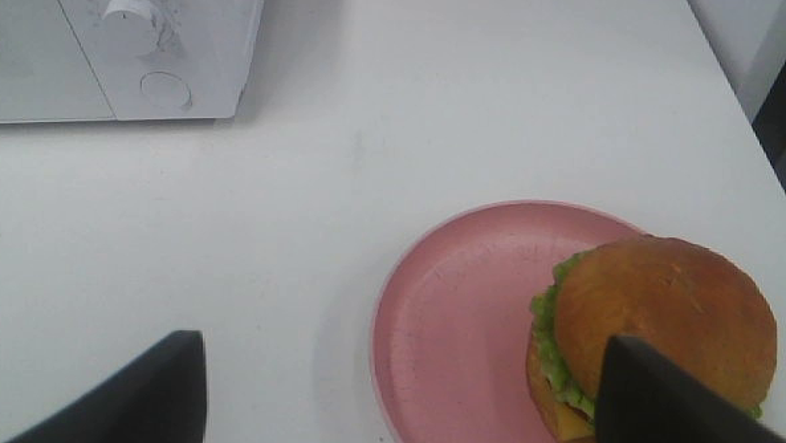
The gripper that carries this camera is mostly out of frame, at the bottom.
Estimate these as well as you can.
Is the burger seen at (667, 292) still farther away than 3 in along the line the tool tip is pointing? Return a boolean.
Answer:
True
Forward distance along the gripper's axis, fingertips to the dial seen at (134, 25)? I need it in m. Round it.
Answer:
Around 0.35 m
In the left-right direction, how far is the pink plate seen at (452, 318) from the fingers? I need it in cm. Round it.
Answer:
Right 3 cm
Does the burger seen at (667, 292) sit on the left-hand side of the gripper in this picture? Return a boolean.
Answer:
False
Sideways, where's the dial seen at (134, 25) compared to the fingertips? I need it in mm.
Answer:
Left 171 mm
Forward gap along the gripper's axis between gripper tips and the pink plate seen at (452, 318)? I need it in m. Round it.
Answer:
Around 0.26 m
